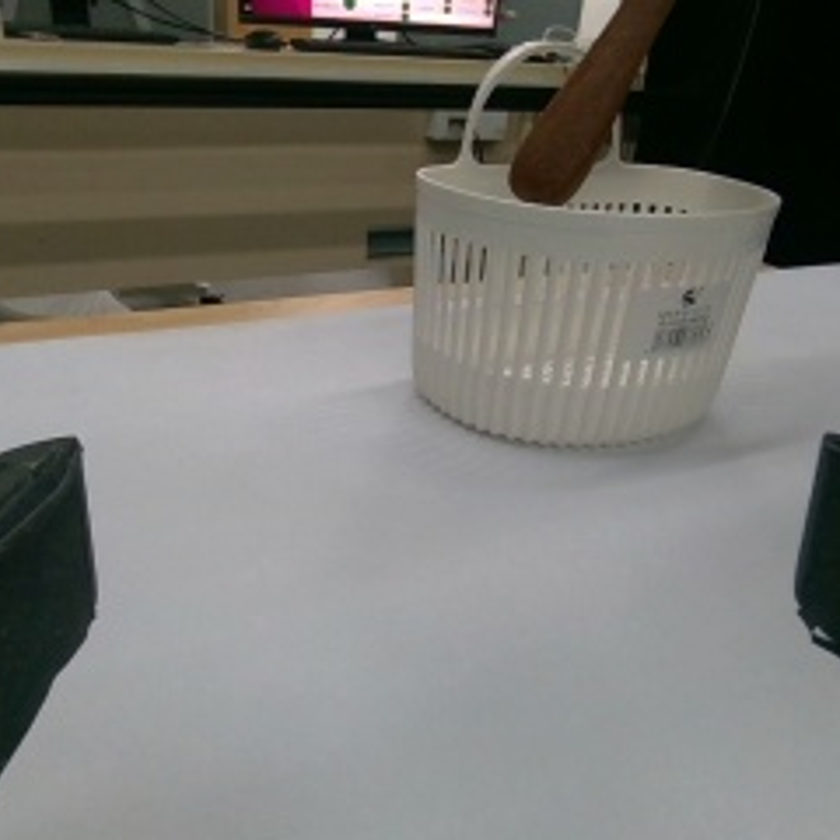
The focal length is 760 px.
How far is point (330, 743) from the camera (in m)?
0.185
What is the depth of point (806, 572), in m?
0.089
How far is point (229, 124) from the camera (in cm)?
138.0
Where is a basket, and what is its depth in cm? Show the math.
Pixel: (579, 299)
Edges: (419, 203), (741, 310)
Size in pixels = sqrt((741 - 419)^2 + (310 - 203)^2) = 339 px
Real size: about 14.1 cm
Depth = focal length * real size / size in pixels = 760 * 14.1 / 339 = 31.6 cm
